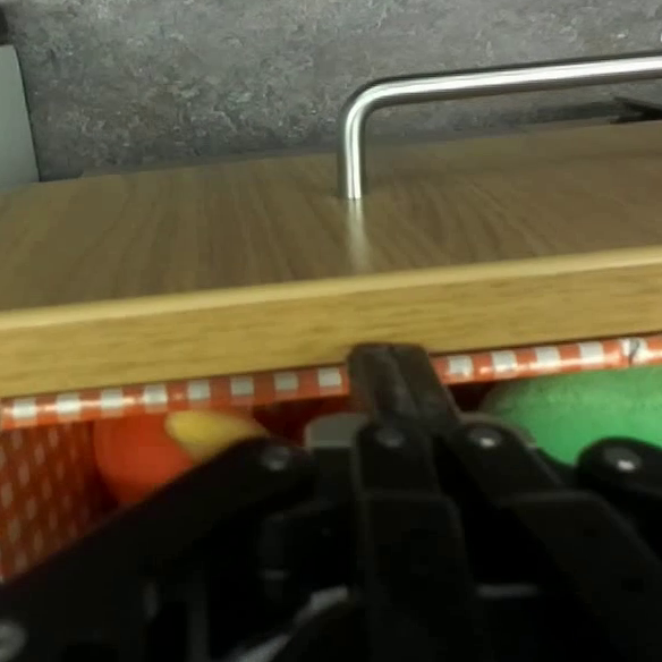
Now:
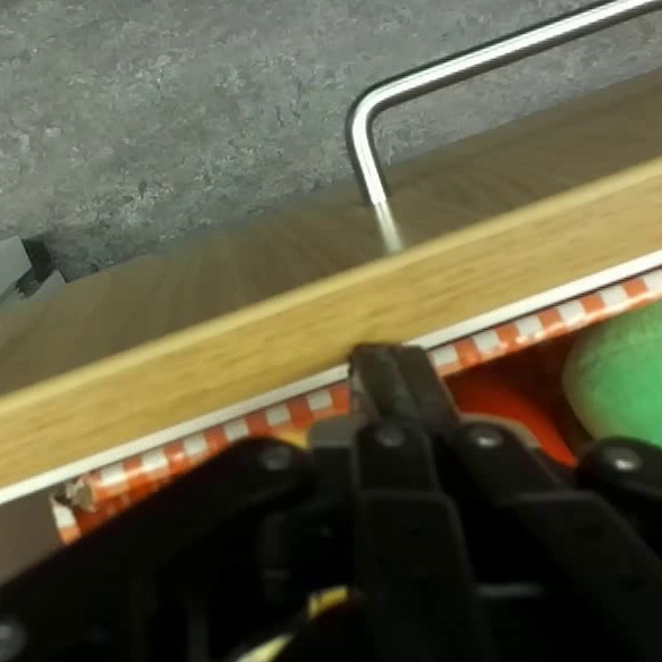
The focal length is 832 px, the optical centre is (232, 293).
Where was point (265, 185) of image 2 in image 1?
[248, 14]
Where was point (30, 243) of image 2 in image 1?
out of view
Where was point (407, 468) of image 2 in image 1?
on the gripper
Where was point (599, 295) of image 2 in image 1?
moved
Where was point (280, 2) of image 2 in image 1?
out of view
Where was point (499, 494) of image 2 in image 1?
on the gripper
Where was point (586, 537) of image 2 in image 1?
on the gripper
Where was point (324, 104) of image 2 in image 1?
out of view
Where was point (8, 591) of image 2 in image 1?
on the gripper
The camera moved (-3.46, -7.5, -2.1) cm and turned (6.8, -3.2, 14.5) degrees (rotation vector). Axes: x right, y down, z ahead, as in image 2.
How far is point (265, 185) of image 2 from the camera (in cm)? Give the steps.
Match in image 1: (248, 14)
Lens distortion: small
With the camera's turn undone = (248, 14) rotated by (-6.8, 3.2, -14.5) degrees = (237, 118)
Shift in y = 118 - 185 = -67 px
Pixels from centre = 118 - 293 = -175 px
Depth = (focal length * move down - pixels from centre * move ahead) / shift = (832 * (-7.5) - (-175) * (-2.1)) / (-67) = (-6240 - 367.5) / (-67) = -6607.5 / (-67) = 98.6 cm
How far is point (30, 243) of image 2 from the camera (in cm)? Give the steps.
Match in image 1: out of view, so can't triangulate
Depth ≈ 100.2 cm
